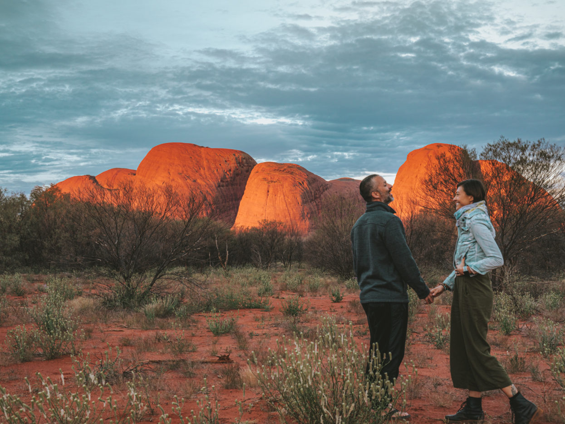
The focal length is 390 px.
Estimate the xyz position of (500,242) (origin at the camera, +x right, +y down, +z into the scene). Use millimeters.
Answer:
(6120, 849, 11128)

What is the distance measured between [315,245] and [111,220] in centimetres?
1289

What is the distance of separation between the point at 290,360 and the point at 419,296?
3.60ft

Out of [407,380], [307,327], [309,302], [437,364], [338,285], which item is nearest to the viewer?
[407,380]

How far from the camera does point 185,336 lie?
691 centimetres

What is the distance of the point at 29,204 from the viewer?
73.8 ft

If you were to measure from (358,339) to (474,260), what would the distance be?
399 centimetres

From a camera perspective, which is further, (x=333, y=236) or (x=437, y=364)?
(x=333, y=236)

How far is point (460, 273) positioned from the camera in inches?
122

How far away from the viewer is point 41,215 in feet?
71.9

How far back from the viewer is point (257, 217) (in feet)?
148

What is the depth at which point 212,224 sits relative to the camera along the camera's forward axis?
11176mm

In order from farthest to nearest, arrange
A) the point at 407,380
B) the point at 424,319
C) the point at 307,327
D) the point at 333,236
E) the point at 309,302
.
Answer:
the point at 333,236
the point at 309,302
the point at 424,319
the point at 307,327
the point at 407,380

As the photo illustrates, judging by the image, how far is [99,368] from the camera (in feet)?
14.2

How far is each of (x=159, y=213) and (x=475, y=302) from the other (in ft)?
28.3

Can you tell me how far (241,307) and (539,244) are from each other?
1537cm

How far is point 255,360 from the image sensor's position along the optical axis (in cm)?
254

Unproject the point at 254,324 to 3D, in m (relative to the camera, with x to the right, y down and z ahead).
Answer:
(-0.58, 2.33, 8.05)

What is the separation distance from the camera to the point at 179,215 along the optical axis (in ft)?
34.3

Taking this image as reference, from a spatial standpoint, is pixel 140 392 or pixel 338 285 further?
pixel 338 285

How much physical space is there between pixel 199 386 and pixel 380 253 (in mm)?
2674

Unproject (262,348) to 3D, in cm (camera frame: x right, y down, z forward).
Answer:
(-30, 205, 584)

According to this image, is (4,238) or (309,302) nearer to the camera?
(309,302)
